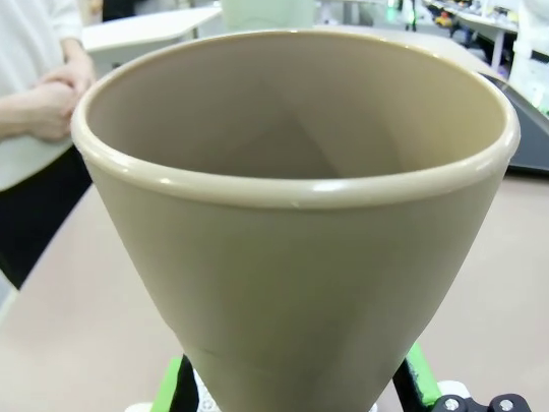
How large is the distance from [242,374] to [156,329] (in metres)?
0.13

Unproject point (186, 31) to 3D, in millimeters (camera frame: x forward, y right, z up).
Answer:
(1071, -280, 565)

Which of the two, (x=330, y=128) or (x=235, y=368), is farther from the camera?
(x=330, y=128)

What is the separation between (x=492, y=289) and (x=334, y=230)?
0.703 ft

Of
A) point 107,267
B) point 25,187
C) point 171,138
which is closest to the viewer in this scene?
point 171,138

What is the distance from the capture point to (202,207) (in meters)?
0.05

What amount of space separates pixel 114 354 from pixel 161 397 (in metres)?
0.10

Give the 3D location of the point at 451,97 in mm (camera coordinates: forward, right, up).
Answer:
(85, 46, 29)

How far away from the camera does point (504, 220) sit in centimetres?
26.2

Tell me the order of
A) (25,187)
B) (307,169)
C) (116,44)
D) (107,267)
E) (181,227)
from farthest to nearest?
(116,44) → (25,187) → (107,267) → (307,169) → (181,227)

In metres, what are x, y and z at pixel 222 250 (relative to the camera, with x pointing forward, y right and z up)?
(0.051, -0.007, -0.006)

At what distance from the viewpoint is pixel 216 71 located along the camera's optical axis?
105mm

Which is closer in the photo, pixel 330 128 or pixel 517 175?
pixel 330 128

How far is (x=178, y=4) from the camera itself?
322.9cm

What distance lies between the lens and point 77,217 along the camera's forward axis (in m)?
0.28

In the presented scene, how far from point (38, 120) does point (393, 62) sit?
520mm

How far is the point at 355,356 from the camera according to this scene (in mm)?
70

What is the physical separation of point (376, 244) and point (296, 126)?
7.5 centimetres

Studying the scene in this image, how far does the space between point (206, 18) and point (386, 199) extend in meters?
1.38

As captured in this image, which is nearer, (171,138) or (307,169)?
(171,138)

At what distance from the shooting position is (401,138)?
4.07 inches

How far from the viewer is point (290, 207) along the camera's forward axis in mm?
45

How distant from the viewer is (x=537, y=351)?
167 millimetres
